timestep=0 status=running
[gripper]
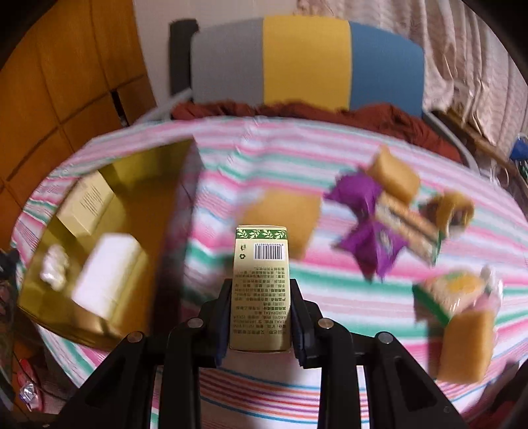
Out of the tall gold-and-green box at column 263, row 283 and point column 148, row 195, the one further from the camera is point column 148, row 195.
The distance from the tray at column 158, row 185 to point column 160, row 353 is 28.2 centimetres.
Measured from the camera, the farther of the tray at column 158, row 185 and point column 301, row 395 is the tray at column 158, row 185.
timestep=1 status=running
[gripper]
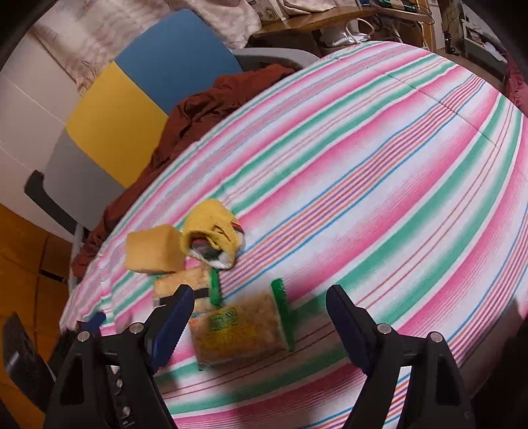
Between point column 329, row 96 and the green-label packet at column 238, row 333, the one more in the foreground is the green-label packet at column 238, row 333.
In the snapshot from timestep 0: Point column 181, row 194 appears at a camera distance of 19.4 centimetres.
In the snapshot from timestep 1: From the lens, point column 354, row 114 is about 20.9 centimetres away.
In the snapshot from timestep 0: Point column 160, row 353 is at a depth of 6.3 centimetres.
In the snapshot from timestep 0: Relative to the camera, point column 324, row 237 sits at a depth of 20.6 centimetres.
